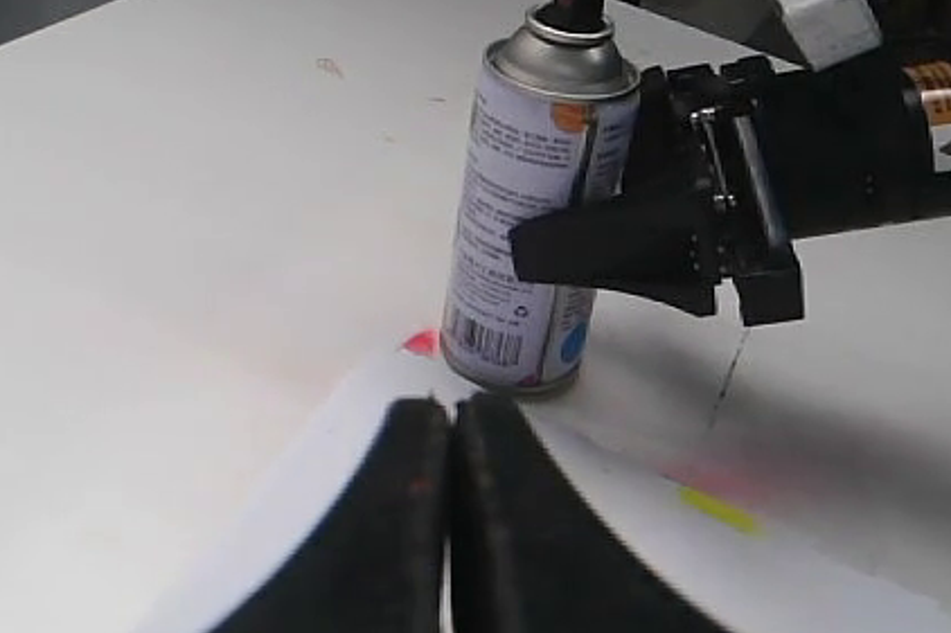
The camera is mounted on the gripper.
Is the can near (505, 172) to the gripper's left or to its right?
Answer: right
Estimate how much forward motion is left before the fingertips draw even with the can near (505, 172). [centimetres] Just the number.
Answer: 27.5
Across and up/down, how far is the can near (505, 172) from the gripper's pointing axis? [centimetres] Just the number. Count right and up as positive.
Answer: 2.1, -4.9
